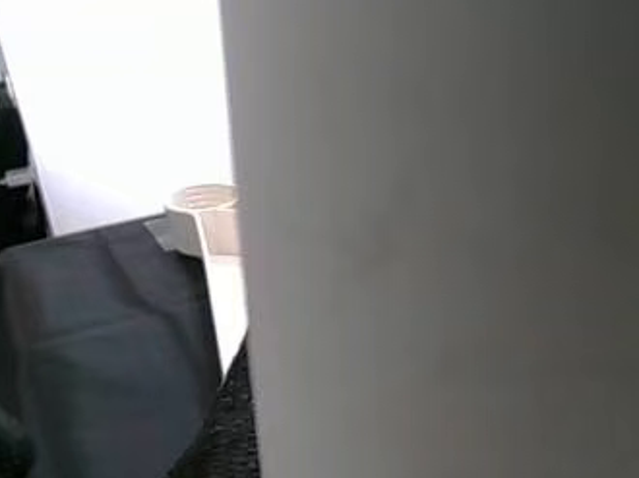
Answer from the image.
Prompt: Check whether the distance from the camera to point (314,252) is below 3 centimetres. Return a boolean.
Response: false

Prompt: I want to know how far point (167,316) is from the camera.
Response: 51.7 centimetres

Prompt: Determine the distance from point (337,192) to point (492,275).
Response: 1.2 centimetres

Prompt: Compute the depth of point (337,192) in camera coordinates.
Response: 5.5 centimetres

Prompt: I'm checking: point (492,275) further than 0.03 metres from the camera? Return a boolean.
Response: true

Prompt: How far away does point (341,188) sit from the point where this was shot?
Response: 5.4 centimetres

